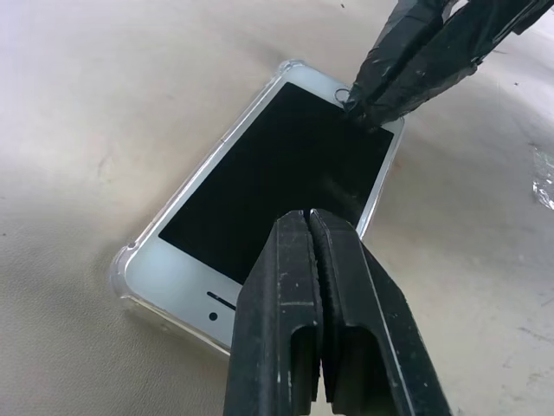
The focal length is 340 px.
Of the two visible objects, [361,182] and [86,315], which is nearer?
[86,315]

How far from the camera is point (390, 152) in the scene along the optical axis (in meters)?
0.141

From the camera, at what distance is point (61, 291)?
0.094 metres

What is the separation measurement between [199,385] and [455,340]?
0.276 ft

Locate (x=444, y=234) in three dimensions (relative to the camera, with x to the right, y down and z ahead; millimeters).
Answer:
(66, 10, 135)

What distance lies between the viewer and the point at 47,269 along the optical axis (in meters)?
0.096

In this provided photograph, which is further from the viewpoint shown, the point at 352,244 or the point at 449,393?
the point at 449,393

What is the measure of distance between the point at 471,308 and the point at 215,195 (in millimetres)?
99

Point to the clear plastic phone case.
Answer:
(128, 256)

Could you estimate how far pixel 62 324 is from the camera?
90 millimetres

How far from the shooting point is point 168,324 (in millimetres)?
93

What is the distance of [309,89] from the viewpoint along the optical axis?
14.9 cm

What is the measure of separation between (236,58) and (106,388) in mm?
138

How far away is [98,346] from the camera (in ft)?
0.293

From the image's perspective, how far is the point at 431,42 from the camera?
11.2 centimetres

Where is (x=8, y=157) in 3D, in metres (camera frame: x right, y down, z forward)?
(-0.087, -0.017, 0.109)

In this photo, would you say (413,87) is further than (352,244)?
Yes

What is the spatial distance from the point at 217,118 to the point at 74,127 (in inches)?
2.04

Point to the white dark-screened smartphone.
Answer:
(273,172)
